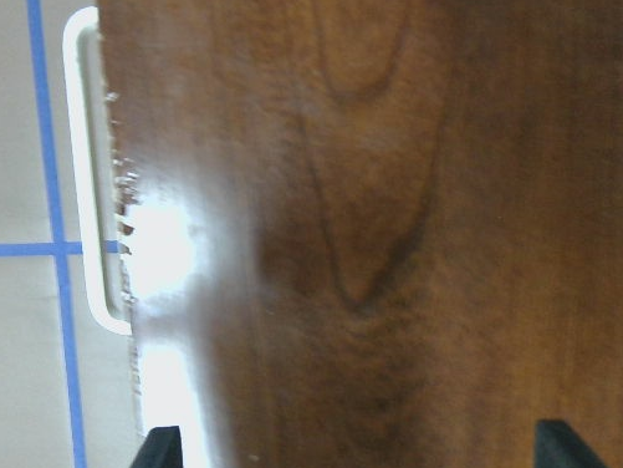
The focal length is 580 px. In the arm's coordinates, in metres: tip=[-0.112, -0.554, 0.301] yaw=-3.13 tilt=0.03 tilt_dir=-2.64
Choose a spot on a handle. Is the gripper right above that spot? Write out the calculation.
Handle: pixel (83, 24)
Where the gripper would land: (333, 336)
Offset right in the image ≈ -0.119 m
Offset up in the image ≈ 0.150 m
Image right, in the arm's axes = (cos(yaw), sin(yaw)) = (cos(-3.13), sin(-3.13)) = (-1.000, -0.012)
Image up, in the arm's axes = (-sin(yaw), cos(yaw)) = (0.012, -1.000)
Move = offset right × image right + offset up × image up = -0.119 × (-1.000, -0.012) + 0.150 × (0.012, -1.000) = (0.121, -0.149) m
New position = tip + move = (-0.112, -0.554) + (0.121, -0.149) = (0.009, -0.703) m
Distance to move = √(0.121² + (-0.149)²) = 0.192 m
Lined up (within 0.02 m)? 0.192 ≥ 0.02, so no
